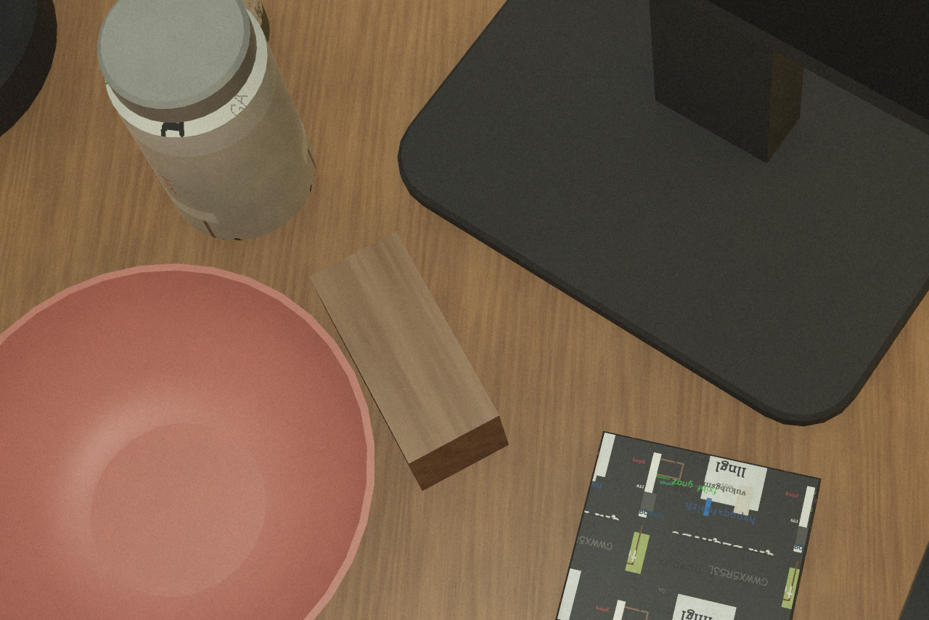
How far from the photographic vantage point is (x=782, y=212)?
0.778 m

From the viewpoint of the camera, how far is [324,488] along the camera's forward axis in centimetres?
75.2

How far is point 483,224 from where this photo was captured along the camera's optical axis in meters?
0.792

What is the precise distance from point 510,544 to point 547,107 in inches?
7.39

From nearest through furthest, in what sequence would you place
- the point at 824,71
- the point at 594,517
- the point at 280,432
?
the point at 824,71 → the point at 594,517 → the point at 280,432

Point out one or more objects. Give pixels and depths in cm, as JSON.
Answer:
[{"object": "jar", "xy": [208, 112], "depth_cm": 71.3}, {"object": "bowl", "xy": [177, 453], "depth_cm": 77.7}]

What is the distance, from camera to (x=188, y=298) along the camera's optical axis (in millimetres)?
768

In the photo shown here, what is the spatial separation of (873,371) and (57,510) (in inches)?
13.03

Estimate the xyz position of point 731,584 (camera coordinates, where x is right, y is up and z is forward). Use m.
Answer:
(0.099, -0.102, 0.707)

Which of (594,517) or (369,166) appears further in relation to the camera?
(369,166)

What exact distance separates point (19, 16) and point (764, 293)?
34.1 centimetres

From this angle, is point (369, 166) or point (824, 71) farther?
point (369, 166)

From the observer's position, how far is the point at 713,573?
71.0cm

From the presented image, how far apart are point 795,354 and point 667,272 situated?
0.062 metres

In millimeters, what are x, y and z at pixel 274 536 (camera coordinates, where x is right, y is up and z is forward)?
(-75, -90, 758)

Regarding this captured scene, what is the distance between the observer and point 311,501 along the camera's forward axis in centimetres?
75.5

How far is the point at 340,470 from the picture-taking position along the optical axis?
74.6 cm

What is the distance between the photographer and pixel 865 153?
78.3 centimetres
